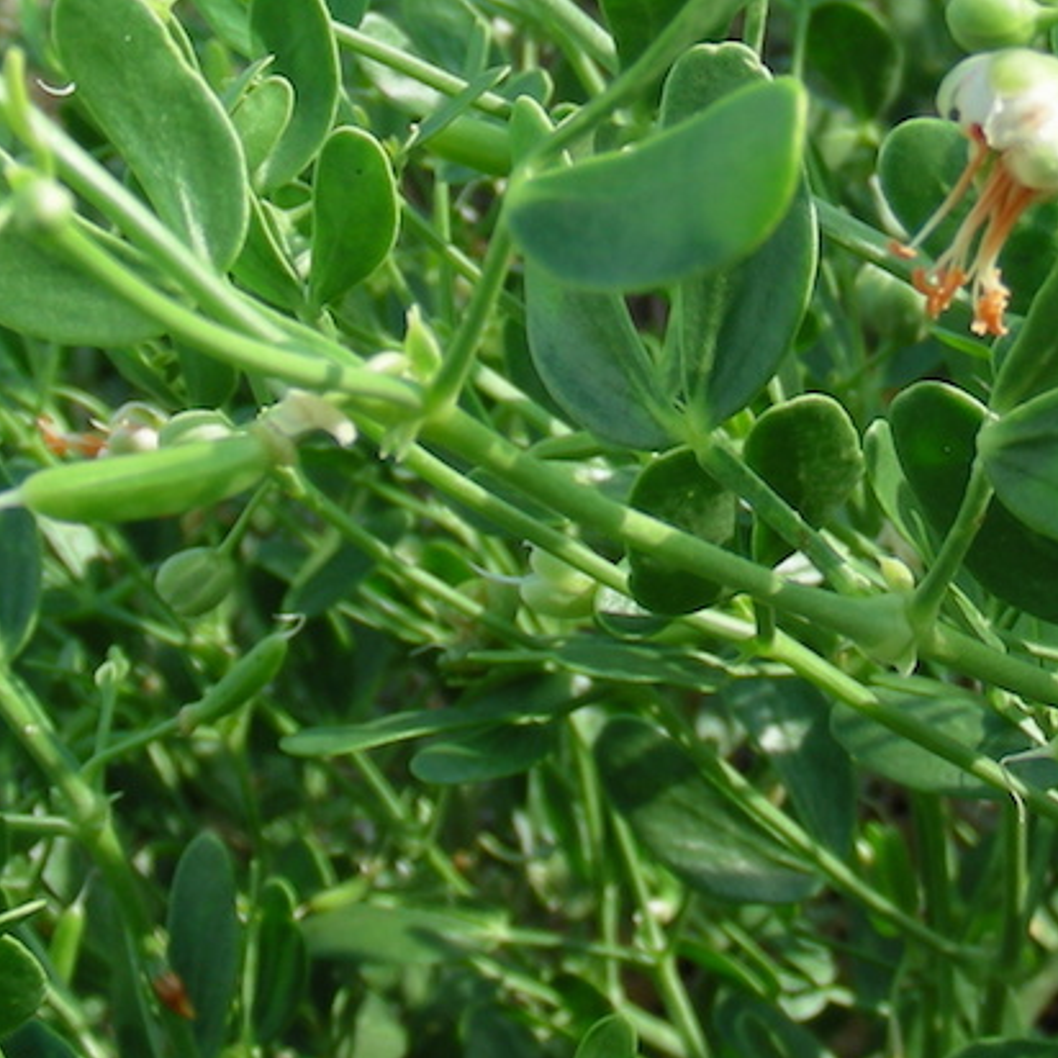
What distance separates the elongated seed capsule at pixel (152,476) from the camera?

0.196 meters

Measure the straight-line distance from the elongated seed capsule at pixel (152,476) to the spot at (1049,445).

0.059 meters

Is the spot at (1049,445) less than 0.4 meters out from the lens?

Yes

